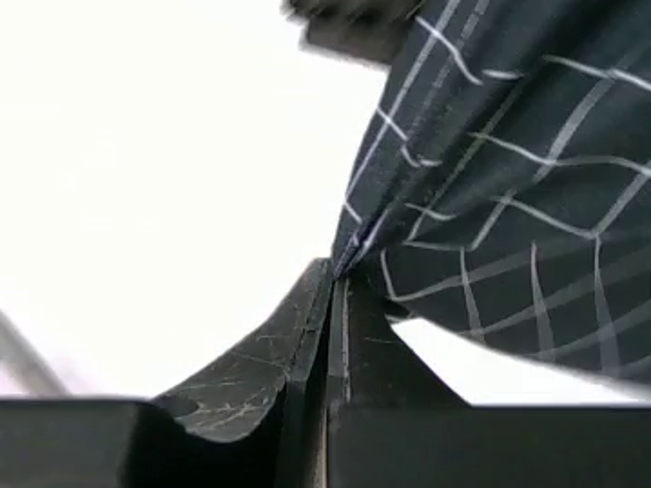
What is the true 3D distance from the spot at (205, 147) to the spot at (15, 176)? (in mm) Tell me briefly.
Just about 155mm.

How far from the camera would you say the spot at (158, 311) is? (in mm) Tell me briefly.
Maybe 422mm.

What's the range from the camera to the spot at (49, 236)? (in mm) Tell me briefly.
Maybe 464mm.

